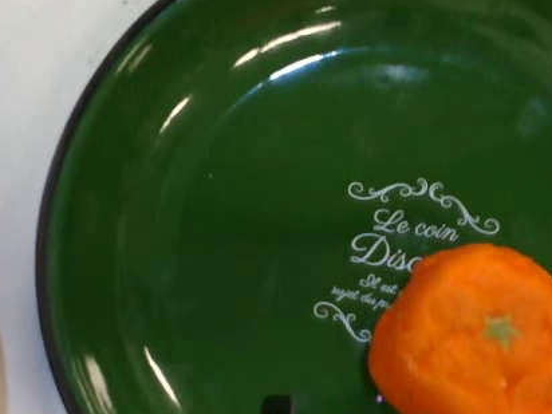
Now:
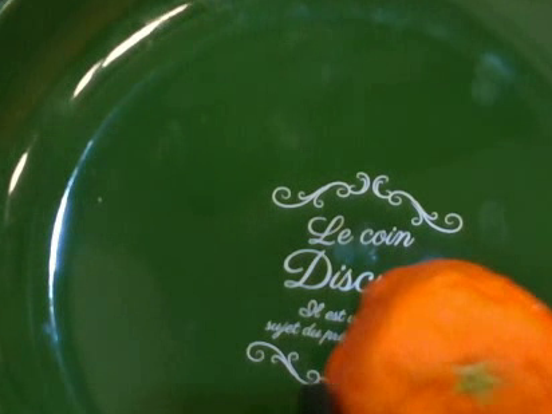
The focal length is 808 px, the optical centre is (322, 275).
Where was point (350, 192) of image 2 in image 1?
[410, 192]
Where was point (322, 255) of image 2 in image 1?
[383, 239]
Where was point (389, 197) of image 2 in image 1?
[441, 200]
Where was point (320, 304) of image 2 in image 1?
[377, 278]
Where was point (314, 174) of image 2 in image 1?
[383, 176]
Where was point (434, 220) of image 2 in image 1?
[476, 222]
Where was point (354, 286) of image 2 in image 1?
[406, 266]
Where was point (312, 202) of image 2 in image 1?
[379, 197]
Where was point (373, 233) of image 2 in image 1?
[425, 227]
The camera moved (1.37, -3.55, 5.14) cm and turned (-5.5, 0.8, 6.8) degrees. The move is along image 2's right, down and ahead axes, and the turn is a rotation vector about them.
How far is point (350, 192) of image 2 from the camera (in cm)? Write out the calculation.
In image 1: (410, 192)
Lens distortion: small
Without the rotation = (410, 192) rotated by (5.5, -0.8, -6.8) degrees = (385, 104)
Disparity in y = 104 - 192 = -88 px
Pixels from centre = 104 - 275 = -171 px
Depth = (focal length · move down - pixels from centre · move ahead) / disparity = (808 · (-3.55) - (-171) · 5.14) / (-88) = (-2868.4 - (-878.94)) / (-88) = -1989.46 / (-88) = 22.6 cm
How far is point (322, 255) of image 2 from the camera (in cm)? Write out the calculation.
In image 1: (383, 239)
Lens distortion: small
Without the rotation = (383, 239) rotated by (5.5, -0.8, -6.8) degrees = (363, 155)
Disparity in y = 155 - 255 = -100 px
Pixels from centre = 155 - 275 = -120 px
Depth = (focal length · move down - pixels from centre · move ahead) / disparity = (808 · (-3.55) - (-120) · 5.14) / (-100) = (-2868.4 - (-616.8)) / (-100) = -2251.6 / (-100) = 22.5 cm
